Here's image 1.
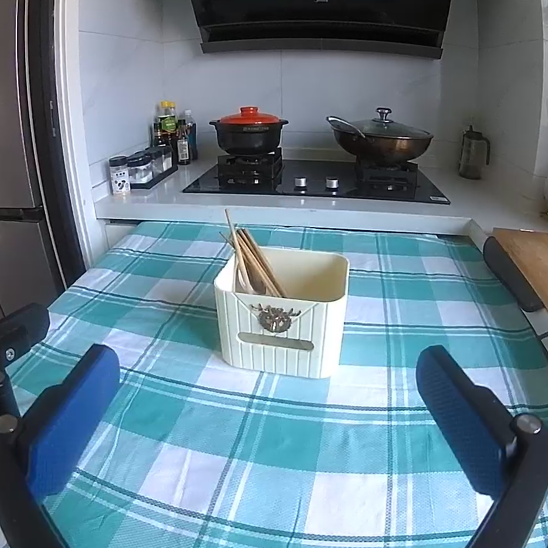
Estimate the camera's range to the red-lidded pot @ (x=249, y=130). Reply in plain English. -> Looks like 41.5 in.
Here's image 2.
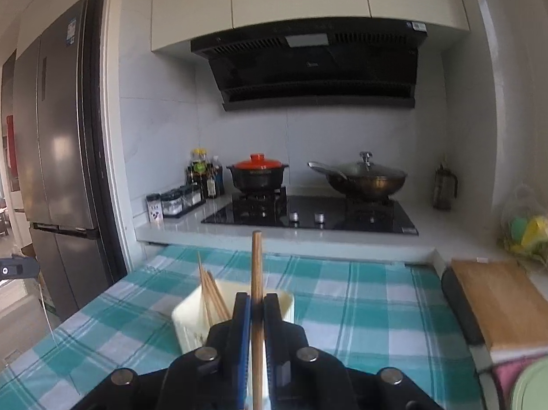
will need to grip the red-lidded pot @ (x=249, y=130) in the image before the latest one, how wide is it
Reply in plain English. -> The red-lidded pot @ (x=249, y=130) in the image before the latest one: about 8.0 in.
